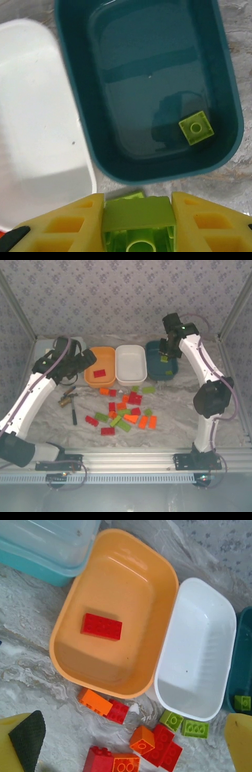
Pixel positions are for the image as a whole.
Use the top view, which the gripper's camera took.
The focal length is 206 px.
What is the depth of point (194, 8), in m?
0.246
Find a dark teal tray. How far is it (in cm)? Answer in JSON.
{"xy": [146, 68], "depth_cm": 27.2}
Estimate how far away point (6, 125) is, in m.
0.310
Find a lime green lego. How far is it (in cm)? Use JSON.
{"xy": [136, 216], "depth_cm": 7.9}
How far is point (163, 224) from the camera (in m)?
0.074
